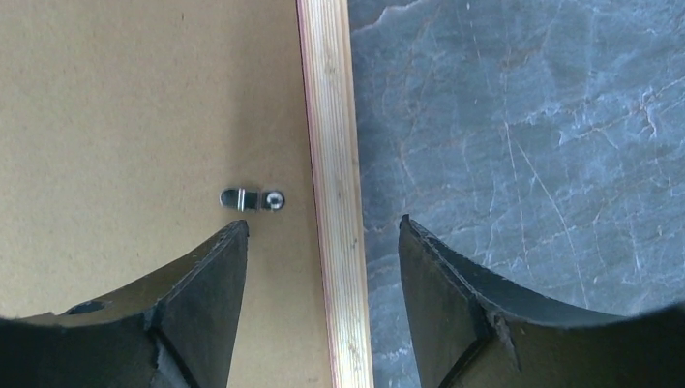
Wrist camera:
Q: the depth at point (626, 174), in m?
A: about 0.199 meters
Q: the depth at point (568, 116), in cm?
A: about 18.5 centimeters
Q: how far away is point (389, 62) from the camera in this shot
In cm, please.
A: about 16.2 centimeters
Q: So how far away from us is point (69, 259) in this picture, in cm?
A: about 14.4 centimeters
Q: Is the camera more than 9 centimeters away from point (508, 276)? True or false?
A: true
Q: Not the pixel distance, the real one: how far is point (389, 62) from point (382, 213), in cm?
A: about 6.1 centimeters
